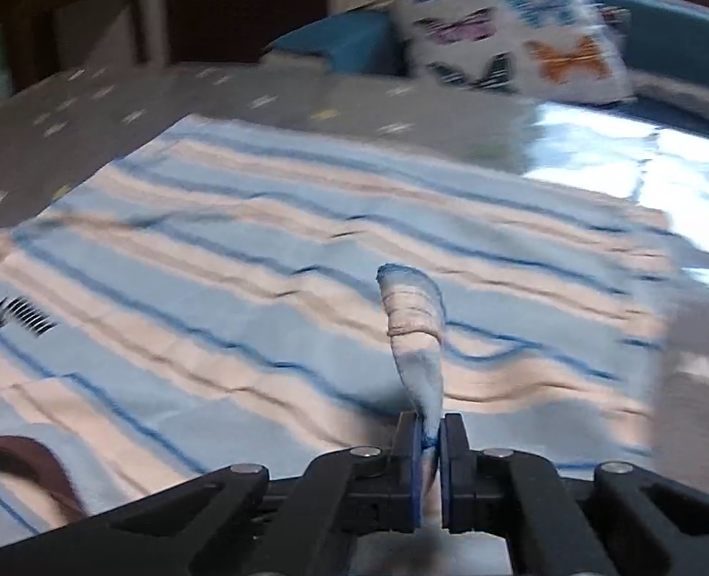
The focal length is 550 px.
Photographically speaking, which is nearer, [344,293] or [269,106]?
[344,293]

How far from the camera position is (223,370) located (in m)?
0.247

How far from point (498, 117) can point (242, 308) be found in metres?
0.346

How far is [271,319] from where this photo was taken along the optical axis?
0.276 m

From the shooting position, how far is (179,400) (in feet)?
0.763

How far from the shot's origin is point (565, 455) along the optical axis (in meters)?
0.196

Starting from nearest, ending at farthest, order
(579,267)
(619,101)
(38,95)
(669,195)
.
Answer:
(579,267), (669,195), (38,95), (619,101)

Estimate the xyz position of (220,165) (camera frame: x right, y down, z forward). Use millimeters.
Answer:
(-107, -95, 416)

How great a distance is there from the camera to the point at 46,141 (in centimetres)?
50.1

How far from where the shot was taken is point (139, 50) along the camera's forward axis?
2379 millimetres

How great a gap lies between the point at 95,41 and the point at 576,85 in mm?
2377

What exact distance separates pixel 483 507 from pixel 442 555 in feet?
0.320

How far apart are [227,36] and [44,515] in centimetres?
257.4

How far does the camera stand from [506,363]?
0.793ft

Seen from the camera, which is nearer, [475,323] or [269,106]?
[475,323]

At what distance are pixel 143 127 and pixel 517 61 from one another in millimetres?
1158

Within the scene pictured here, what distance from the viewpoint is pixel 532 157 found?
42.8 centimetres

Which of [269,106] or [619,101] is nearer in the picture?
[269,106]

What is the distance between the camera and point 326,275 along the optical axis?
30.3 centimetres

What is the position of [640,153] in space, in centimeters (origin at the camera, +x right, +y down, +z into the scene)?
(26.0, -12.6, 44.6)

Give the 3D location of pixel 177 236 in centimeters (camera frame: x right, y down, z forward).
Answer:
(-11.5, -3.3, 33.9)

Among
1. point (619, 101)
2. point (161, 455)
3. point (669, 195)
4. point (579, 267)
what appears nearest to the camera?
point (161, 455)

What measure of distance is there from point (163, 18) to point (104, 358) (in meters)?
2.505
